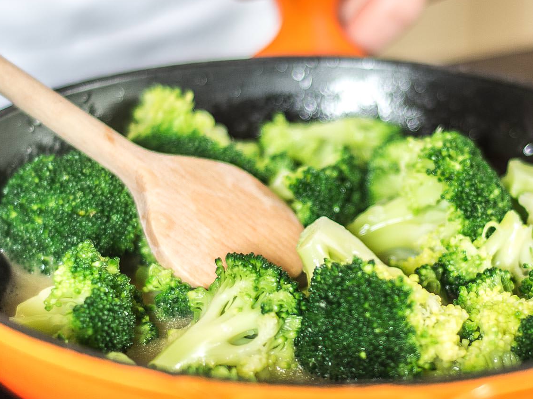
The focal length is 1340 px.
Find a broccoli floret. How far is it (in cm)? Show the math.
Pixel: (374, 324)
Opposite edges: (304, 314), (457, 335)
Size in the image = √((457 − 304)² + (335 − 314)²) = 154 px
Real size ≈ 4.7 cm
Distance = focal length × real size / size in the image = 1340 × 4.7 / 154 = 40.9 cm
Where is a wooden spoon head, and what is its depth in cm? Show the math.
Pixel: (211, 216)
Opposite edges: (130, 188), (294, 244)
Size in the image = √((294 − 130)² + (244 − 188)²) = 173 px
Real size ≈ 6.2 cm
Distance = focal length × real size / size in the image = 1340 × 6.2 / 173 = 48.0 cm
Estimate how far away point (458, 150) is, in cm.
48.8
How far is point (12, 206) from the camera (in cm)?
47.1
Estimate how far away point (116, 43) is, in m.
0.67
